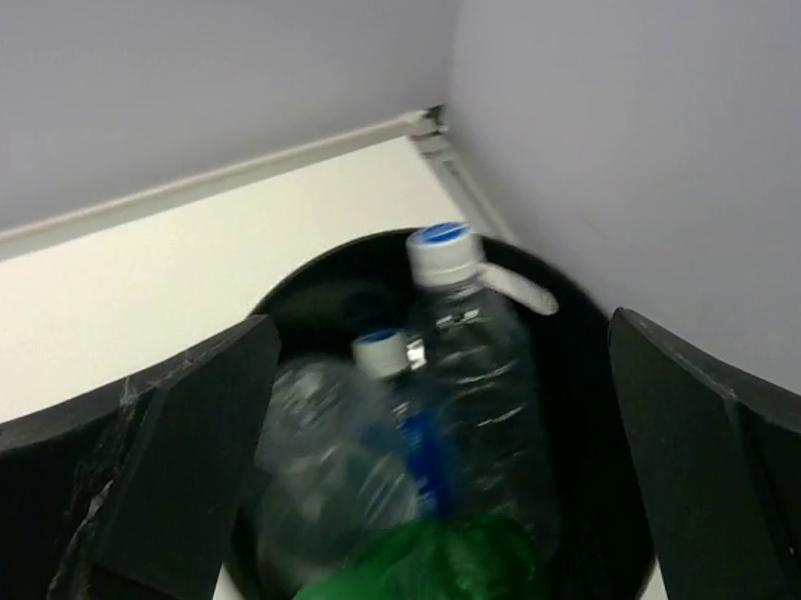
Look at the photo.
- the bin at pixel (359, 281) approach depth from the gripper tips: 0.10 m
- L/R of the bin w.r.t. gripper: Left
